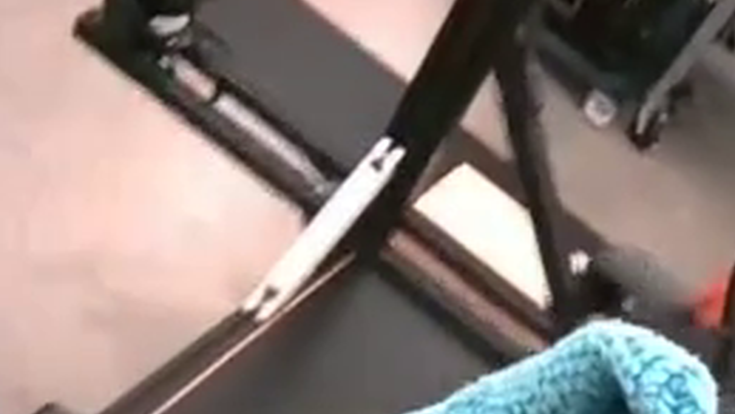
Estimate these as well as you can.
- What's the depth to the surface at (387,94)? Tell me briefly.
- The depth of the surface at (387,94) is 870 millimetres.
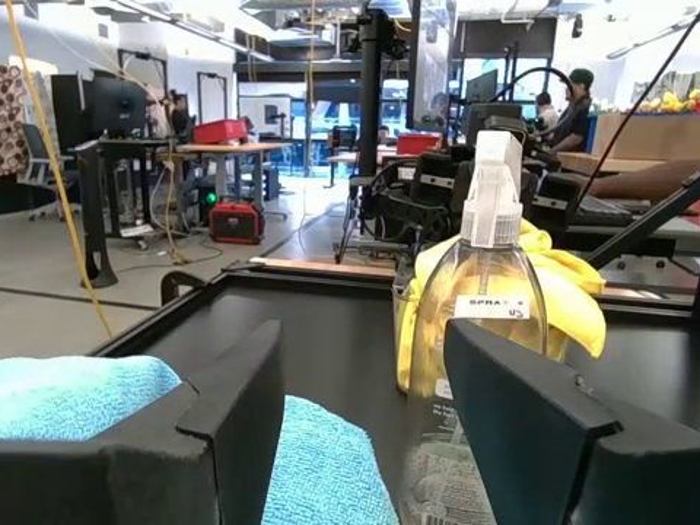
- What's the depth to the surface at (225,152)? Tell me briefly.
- The depth of the surface at (225,152) is 4723 millimetres.
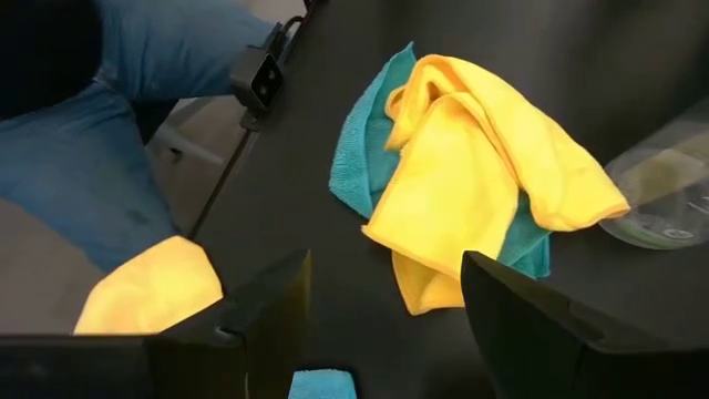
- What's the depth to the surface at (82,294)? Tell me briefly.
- The depth of the surface at (82,294) is 1187 millimetres.
